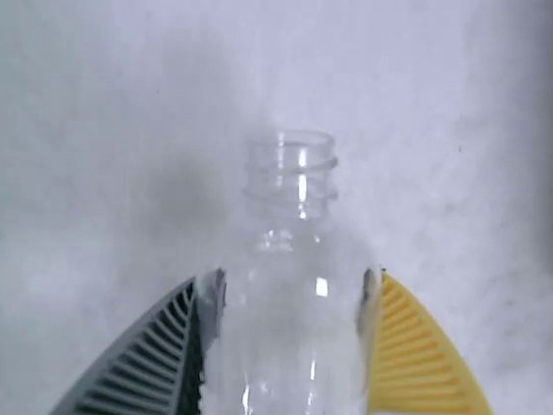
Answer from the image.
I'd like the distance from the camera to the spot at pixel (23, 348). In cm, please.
It's about 14.2 cm away.

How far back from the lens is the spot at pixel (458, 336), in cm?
I'd say 14.3 cm.

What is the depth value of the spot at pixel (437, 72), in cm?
It's about 13.0 cm away.

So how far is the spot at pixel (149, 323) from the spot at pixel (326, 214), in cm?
It's about 5.7 cm.

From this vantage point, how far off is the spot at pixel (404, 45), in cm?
Roughly 12.8 cm from the viewpoint.

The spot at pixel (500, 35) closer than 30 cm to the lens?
Yes.

